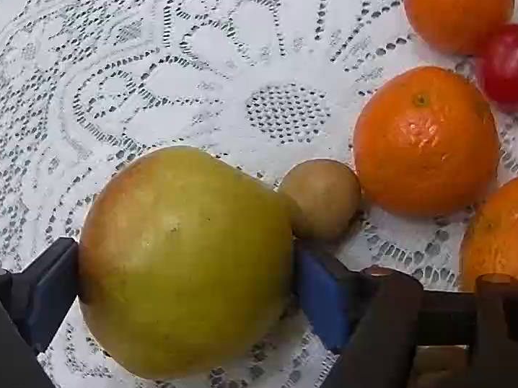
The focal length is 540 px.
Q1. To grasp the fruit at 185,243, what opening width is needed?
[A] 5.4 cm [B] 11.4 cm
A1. [A] 5.4 cm

